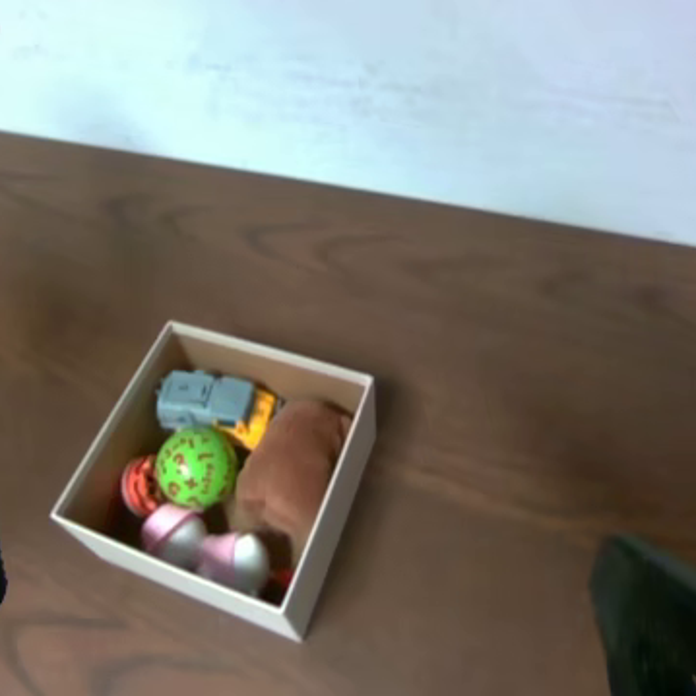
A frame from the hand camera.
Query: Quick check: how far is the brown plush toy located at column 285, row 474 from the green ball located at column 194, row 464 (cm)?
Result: 8 cm.
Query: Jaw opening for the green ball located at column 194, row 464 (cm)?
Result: 6 cm.
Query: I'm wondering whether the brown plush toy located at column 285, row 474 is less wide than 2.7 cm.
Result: No.
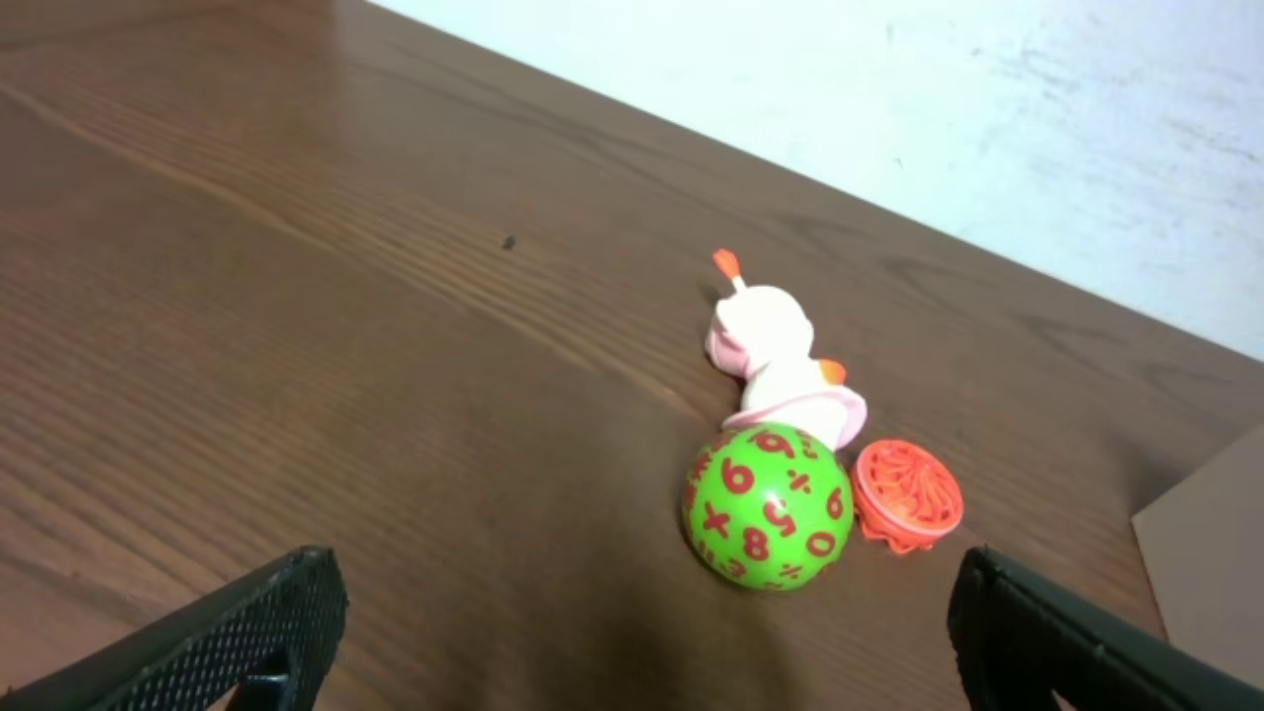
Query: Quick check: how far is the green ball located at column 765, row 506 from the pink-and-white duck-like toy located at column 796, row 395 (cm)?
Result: 8 cm.
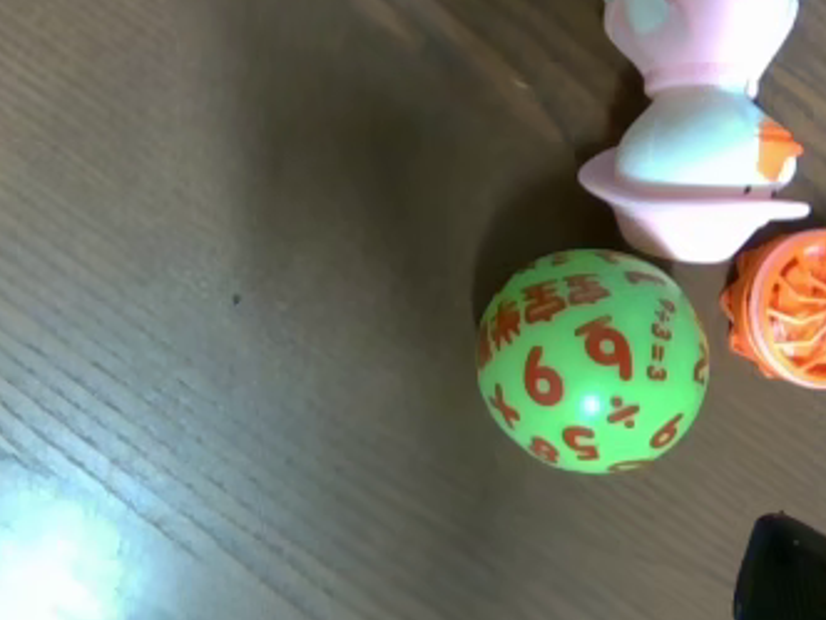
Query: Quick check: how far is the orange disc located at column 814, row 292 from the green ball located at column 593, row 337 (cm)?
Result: 10 cm.
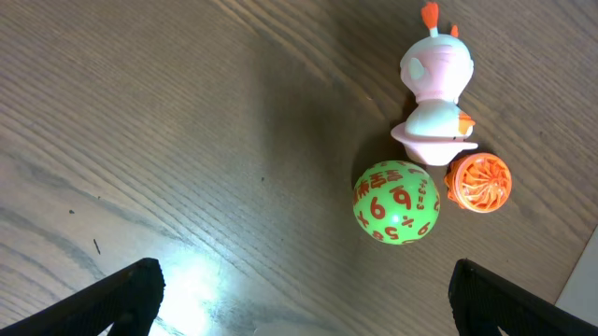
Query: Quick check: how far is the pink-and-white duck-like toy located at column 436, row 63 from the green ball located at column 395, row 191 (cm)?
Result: 11 cm.
